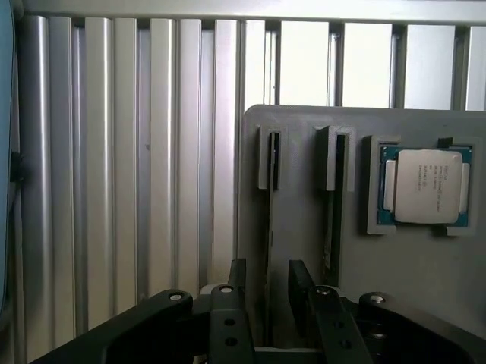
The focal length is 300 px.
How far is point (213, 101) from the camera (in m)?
0.19
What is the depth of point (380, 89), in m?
0.19
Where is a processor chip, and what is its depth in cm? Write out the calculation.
Pixel: (427, 174)
Edge pixels: (425, 223), (430, 149)
Apparent span = √((430 − 425)² + (223 − 149)²) = 74 px
True span ≈ 4.2 cm
Distance = focal length × true span ÷ apparent span = 300 × 4.2 ÷ 74 = 17.0 cm
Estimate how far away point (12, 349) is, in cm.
19.3
